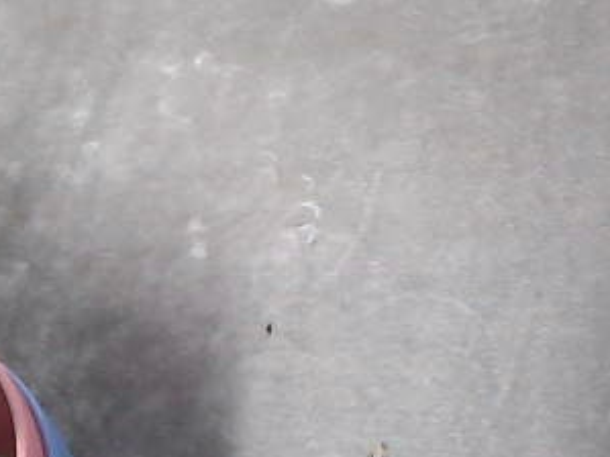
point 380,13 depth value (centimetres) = 44.4
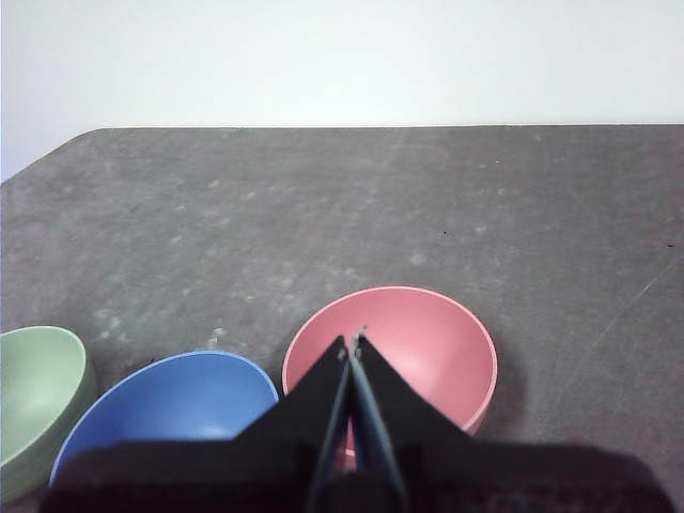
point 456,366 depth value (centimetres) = 37.4
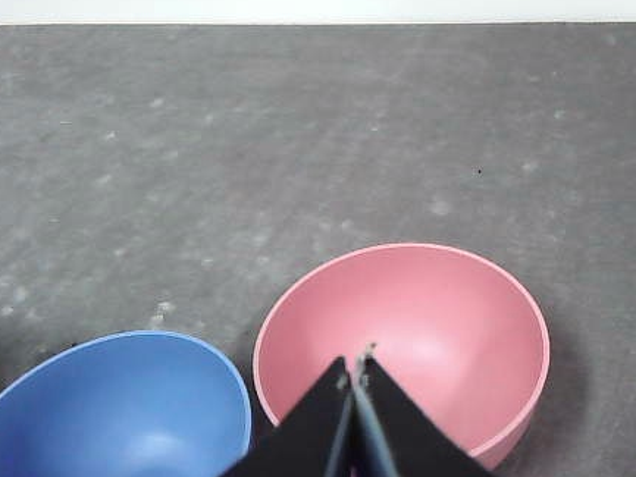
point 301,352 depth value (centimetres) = 38.0
